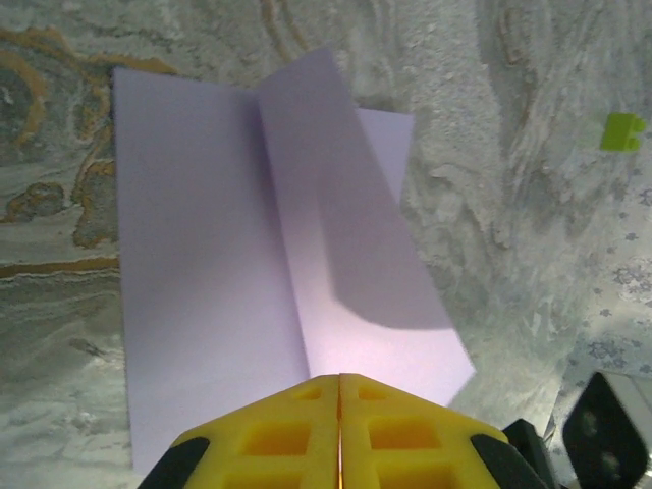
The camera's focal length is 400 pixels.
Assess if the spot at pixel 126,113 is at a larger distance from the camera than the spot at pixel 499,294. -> no
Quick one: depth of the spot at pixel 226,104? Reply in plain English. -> The depth is 9.8 cm.
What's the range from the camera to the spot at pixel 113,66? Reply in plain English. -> I'd say 7.9 cm.
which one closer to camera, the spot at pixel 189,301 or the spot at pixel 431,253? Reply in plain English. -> Going with the spot at pixel 189,301.
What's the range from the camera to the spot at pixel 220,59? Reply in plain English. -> The depth is 9.4 cm.
